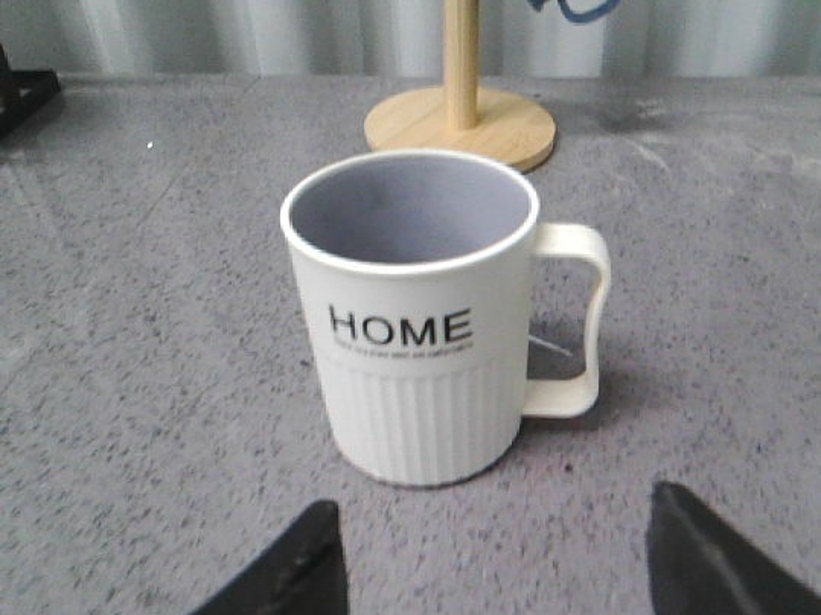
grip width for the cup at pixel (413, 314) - 4 inches
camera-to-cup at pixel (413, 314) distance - 9 inches
